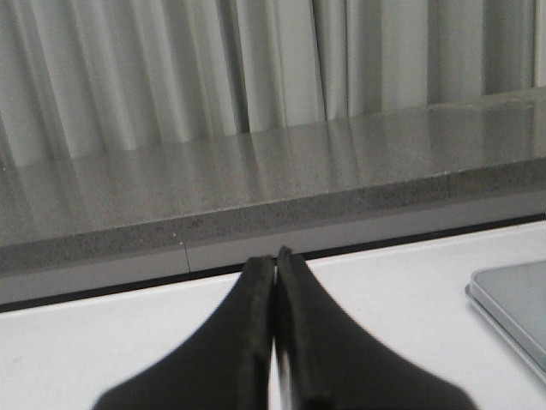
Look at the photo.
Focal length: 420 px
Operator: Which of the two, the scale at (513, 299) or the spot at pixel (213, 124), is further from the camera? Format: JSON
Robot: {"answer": "spot at pixel (213, 124)"}
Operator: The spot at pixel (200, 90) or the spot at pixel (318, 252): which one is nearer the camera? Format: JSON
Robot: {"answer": "spot at pixel (318, 252)"}
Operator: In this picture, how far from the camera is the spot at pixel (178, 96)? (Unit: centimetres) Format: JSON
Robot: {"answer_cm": 109.1}
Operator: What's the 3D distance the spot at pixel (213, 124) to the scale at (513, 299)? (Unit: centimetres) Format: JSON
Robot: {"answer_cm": 90.6}
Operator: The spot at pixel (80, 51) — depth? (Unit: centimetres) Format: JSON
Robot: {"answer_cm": 106.7}
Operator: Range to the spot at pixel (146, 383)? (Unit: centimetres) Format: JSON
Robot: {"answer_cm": 6.3}
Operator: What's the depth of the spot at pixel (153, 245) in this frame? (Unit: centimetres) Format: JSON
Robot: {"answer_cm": 57.6}
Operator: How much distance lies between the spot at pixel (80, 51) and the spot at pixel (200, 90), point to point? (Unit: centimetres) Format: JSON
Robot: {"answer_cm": 31.3}
